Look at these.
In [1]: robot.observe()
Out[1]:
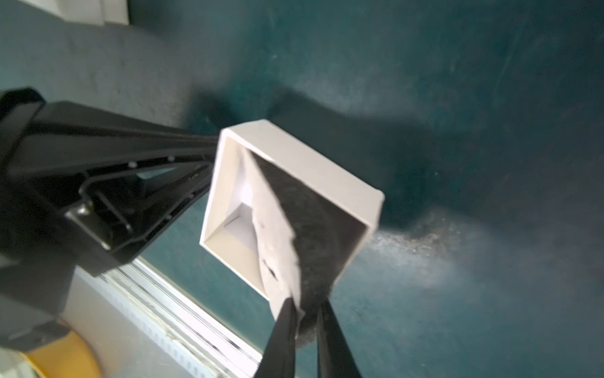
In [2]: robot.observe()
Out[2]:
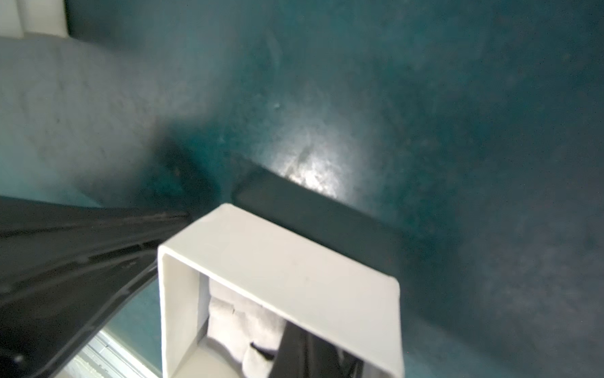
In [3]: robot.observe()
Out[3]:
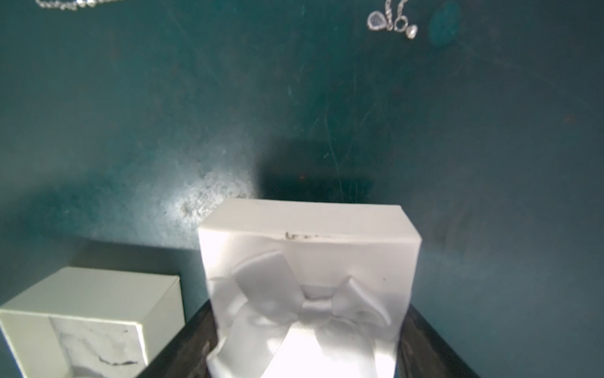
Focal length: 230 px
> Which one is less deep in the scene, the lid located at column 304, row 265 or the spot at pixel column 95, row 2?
the lid located at column 304, row 265
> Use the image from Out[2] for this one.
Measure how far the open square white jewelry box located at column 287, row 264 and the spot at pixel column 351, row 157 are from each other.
approximately 3.9 cm
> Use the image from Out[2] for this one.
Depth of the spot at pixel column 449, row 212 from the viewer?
approximately 6.8 cm
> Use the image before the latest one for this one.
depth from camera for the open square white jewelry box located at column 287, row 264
approximately 7.7 cm
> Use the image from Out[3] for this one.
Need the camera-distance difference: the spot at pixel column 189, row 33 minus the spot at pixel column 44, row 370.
approximately -3.9 cm
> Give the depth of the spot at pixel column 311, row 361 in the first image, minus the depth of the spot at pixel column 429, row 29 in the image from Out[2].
12.3 cm
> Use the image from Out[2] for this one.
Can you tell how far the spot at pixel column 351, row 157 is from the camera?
approximately 7.3 cm
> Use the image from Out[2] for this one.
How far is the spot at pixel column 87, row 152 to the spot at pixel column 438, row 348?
approximately 18.4 cm
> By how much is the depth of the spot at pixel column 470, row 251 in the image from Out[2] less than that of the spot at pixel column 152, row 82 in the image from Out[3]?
3.5 cm
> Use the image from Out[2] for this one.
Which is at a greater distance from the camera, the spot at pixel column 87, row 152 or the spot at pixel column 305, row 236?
the spot at pixel column 87, row 152
